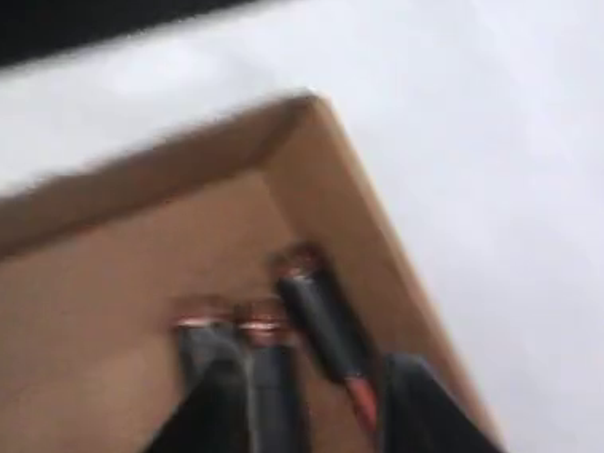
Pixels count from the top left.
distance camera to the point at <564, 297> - 10.8 inches
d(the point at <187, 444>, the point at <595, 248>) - 8.9 inches
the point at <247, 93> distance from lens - 8.8 inches
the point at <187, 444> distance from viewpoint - 3.6 inches
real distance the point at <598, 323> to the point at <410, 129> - 3.9 inches
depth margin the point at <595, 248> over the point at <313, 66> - 1.8 inches
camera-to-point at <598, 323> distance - 11.0 inches
